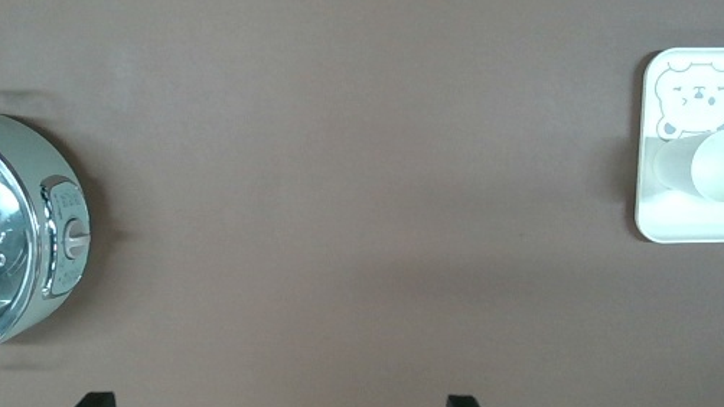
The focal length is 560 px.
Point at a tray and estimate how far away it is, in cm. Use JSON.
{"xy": [658, 222], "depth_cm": 64.3}
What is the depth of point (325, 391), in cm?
67.0
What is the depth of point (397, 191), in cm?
64.3
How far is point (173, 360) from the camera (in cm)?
66.3
